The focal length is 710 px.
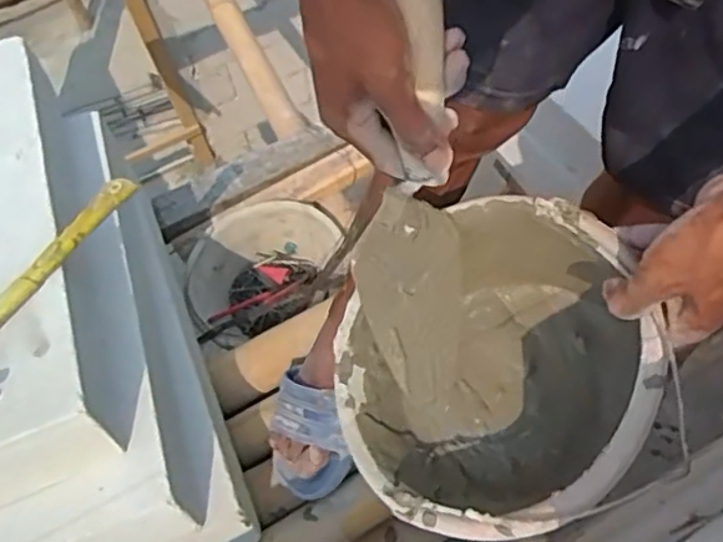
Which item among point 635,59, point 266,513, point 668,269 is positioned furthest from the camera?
point 266,513

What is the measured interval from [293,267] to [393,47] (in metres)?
0.900

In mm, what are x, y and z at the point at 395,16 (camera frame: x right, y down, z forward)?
(19, -136, 377)

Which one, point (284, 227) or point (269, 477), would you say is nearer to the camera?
point (269, 477)

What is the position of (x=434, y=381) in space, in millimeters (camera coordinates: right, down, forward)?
(53, 79, 513)

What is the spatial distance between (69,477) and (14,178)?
338 millimetres

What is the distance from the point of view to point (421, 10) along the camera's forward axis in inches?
15.54

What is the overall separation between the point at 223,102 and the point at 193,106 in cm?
11.5

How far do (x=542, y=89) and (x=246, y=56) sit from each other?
931 millimetres

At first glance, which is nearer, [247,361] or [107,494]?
[107,494]

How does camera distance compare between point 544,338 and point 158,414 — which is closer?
point 544,338

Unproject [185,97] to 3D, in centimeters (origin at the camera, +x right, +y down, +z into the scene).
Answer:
(-66.1, -65.4, 269.2)

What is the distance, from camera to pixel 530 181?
99.2 centimetres

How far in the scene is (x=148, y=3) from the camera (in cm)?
217.5

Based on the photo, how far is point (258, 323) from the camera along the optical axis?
1.116 metres

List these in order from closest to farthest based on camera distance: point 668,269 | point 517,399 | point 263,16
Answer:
point 668,269
point 517,399
point 263,16

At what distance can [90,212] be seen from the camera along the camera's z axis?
0.725 meters

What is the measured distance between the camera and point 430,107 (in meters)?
0.419

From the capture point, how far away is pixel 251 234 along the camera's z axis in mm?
1197

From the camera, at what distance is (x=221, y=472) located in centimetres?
76.6

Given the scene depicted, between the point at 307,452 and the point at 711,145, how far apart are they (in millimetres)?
562

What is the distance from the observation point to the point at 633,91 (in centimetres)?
54.0

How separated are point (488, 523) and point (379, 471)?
0.097 metres
